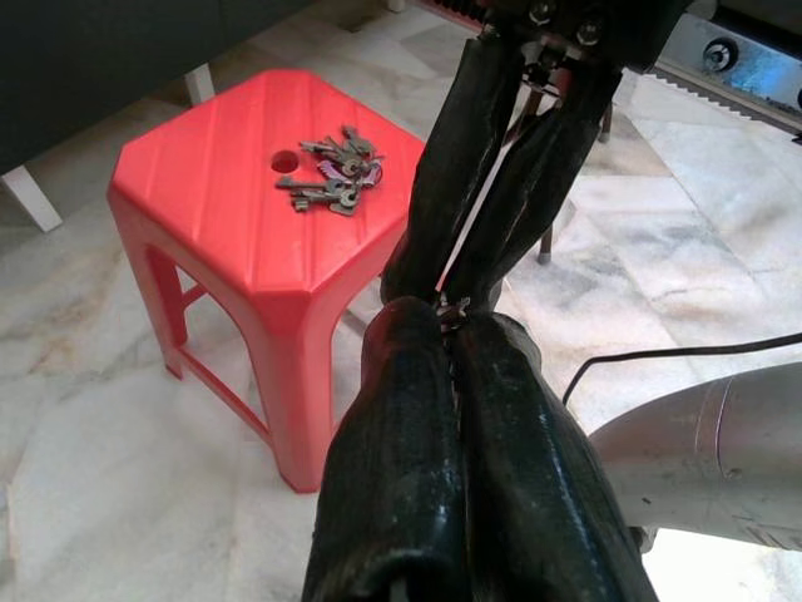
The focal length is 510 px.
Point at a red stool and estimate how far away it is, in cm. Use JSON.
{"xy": [249, 227], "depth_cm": 45.8}
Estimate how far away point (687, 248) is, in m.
1.112
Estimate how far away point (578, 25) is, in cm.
9.0
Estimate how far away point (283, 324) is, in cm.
44.5
